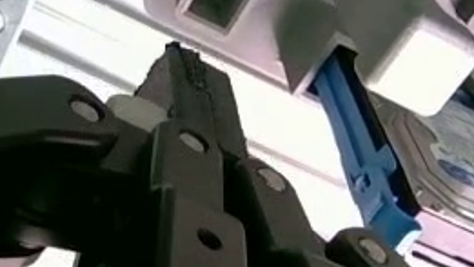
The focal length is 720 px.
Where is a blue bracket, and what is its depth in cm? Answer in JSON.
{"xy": [367, 160], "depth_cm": 27.1}
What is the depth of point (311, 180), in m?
0.424
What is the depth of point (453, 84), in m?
0.226
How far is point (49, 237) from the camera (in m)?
0.111
